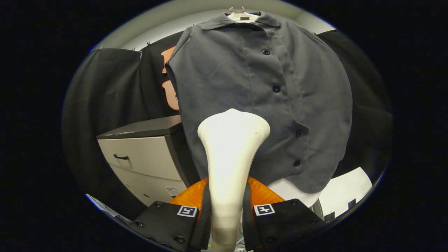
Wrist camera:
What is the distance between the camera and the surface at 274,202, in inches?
2.8 inches

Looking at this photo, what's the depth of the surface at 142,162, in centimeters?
27.8 centimeters

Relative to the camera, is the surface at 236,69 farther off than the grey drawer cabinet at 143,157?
Nope

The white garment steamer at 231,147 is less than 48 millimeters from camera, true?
Nope

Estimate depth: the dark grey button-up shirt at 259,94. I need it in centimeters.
19.1 centimeters

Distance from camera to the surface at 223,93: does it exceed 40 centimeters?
Nope

